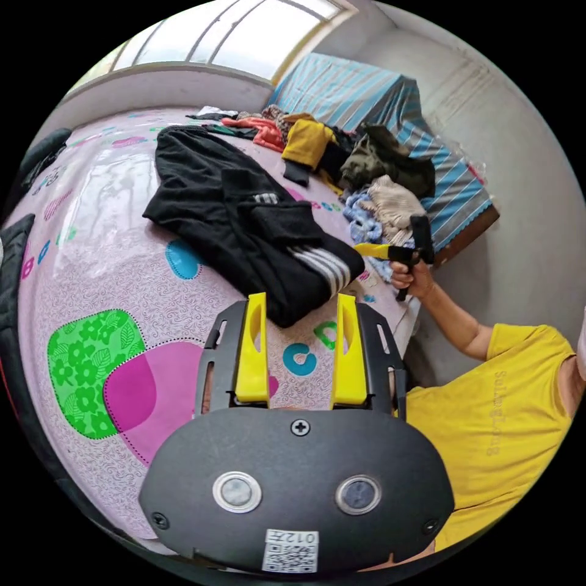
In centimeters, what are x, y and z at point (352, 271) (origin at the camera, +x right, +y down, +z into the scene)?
(8.2, -3.9, 24.4)

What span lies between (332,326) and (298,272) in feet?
0.30

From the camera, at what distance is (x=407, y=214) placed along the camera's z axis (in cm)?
46.2

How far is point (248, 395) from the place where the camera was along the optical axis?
0.204 feet

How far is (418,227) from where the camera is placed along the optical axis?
285 millimetres

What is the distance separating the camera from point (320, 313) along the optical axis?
234mm

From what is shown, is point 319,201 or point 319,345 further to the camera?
point 319,201

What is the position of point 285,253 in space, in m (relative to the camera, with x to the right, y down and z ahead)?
(-0.016, -0.059, 0.218)

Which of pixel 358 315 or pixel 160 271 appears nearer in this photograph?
pixel 358 315

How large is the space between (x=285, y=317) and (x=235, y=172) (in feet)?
0.93

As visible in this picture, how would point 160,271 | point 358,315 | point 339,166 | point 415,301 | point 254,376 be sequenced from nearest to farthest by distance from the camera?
point 254,376 < point 358,315 < point 160,271 < point 415,301 < point 339,166

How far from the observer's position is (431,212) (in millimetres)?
722

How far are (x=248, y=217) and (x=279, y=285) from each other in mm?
114

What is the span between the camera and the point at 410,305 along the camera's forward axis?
40.0 cm

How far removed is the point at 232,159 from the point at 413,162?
2.653 ft

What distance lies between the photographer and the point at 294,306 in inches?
7.40

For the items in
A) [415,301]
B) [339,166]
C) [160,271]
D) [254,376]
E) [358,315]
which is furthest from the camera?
[339,166]

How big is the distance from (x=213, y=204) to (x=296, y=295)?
0.19 meters

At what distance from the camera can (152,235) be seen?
0.543ft

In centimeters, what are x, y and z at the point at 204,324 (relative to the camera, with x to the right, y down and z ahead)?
(-9.2, 2.5, 15.3)

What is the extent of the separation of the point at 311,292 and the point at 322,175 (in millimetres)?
640

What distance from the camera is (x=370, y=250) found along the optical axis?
0.32 m

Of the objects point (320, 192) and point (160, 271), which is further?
point (320, 192)
